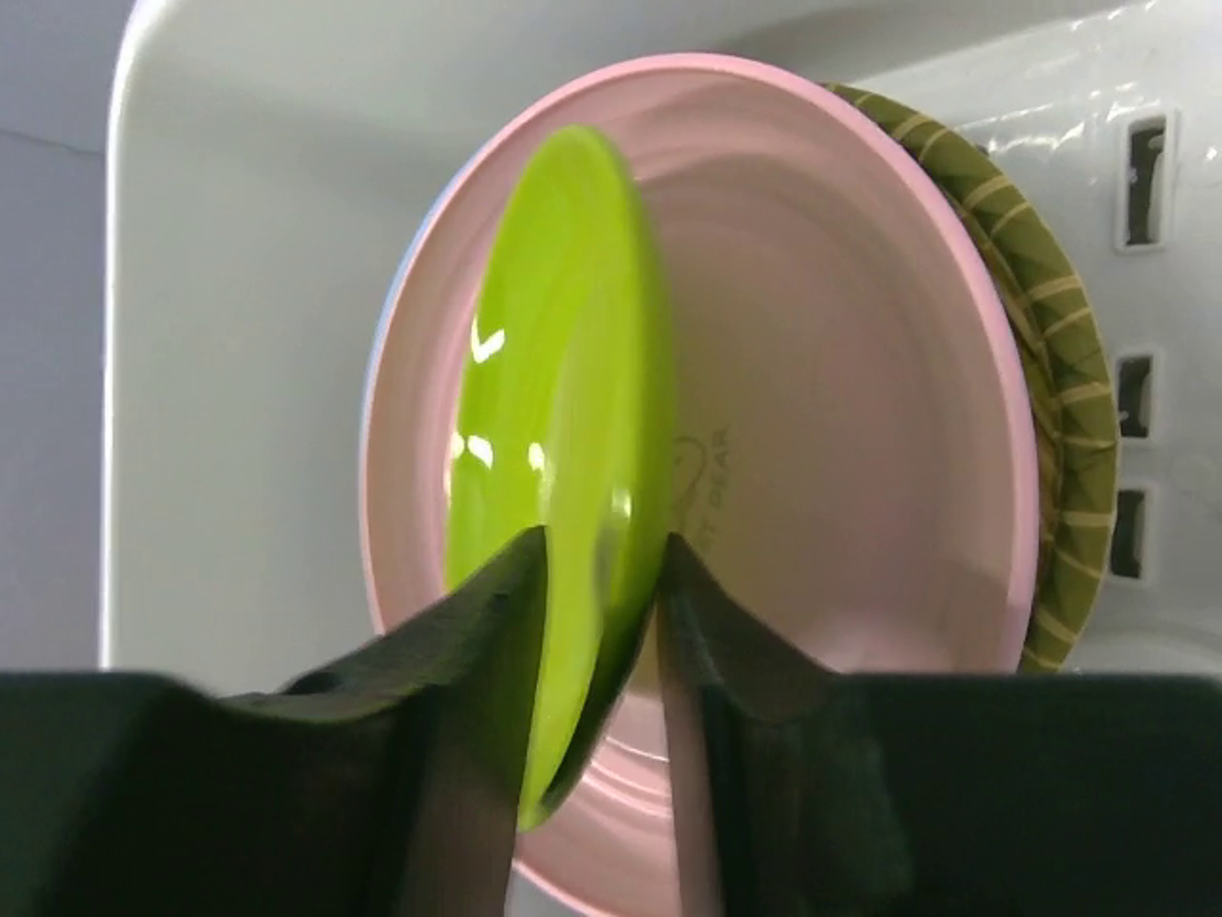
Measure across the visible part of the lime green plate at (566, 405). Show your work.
True size ≈ 13.9 cm
Edges: (538, 823), (583, 129)
Size in the image = √((583 − 538)² + (823 − 129)²) = 695 px
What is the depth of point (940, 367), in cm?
13.4
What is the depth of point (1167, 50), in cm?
16.8
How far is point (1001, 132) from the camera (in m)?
0.19
